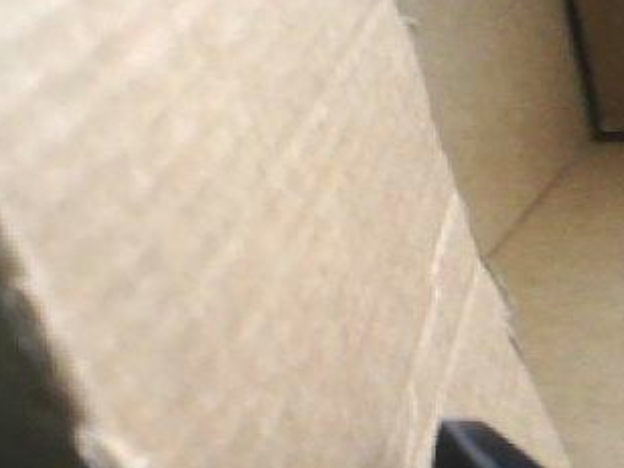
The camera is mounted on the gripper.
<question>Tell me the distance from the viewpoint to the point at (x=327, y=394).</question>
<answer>Roughly 12.4 cm</answer>
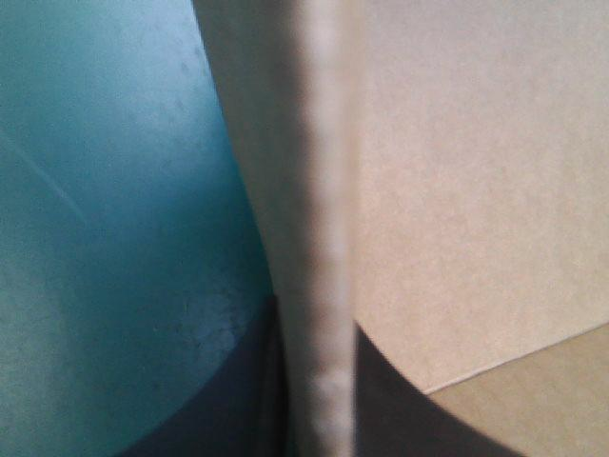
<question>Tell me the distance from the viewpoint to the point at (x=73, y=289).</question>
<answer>Roughly 21.6 cm</answer>
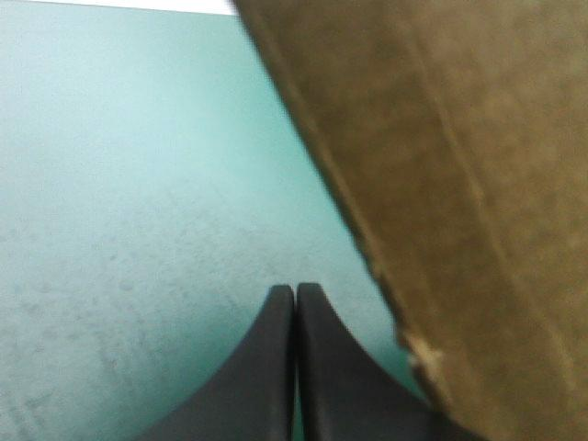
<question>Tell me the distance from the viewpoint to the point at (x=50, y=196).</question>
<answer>Roughly 33.9 cm</answer>
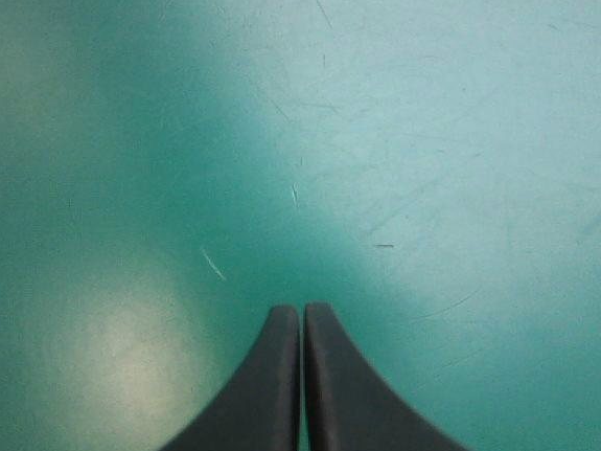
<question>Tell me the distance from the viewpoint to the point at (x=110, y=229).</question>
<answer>Roughly 26.3 cm</answer>
